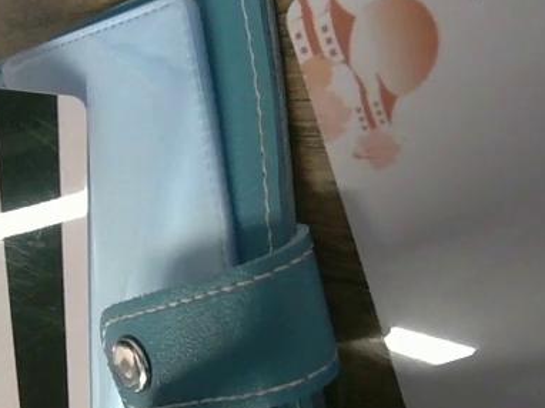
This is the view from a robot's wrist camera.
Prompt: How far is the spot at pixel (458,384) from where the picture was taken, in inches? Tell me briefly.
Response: 3.1 in from the camera.

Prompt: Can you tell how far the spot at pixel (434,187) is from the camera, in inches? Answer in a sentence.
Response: The camera is 3.0 in from the spot at pixel (434,187).

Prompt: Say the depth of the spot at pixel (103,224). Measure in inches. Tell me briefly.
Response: 4.4 in from the camera.

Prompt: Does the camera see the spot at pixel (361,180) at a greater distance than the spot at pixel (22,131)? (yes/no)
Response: no

